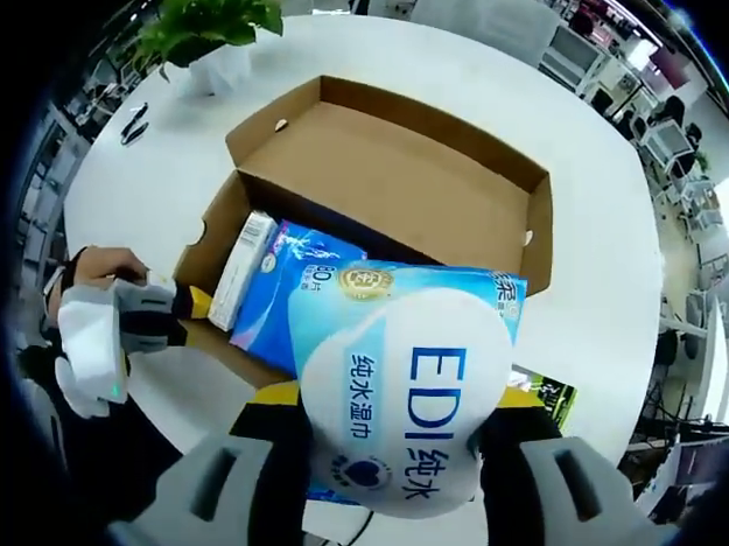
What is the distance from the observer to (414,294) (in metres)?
0.077

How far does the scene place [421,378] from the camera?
0.241ft

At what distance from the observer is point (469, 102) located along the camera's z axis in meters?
0.347

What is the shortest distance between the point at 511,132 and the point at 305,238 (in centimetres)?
39.9

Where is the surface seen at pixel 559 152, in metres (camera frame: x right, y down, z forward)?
(0.373, -0.240, 0.322)

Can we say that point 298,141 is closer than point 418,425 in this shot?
No

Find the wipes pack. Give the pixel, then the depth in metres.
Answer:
[402, 398], 0.074 metres

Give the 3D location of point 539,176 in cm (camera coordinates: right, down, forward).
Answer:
(18.9, -10.7, 20.3)

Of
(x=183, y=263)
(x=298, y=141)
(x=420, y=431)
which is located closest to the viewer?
(x=420, y=431)

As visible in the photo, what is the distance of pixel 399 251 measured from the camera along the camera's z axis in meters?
0.200

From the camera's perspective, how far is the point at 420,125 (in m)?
0.234

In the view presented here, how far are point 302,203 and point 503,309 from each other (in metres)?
0.187

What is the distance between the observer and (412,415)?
7.3 centimetres

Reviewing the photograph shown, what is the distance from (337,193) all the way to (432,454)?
19.8 cm

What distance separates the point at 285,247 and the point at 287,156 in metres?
0.092

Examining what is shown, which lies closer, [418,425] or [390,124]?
[418,425]

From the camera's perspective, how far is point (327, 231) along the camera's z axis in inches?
9.00

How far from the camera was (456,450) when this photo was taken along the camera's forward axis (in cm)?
7.1
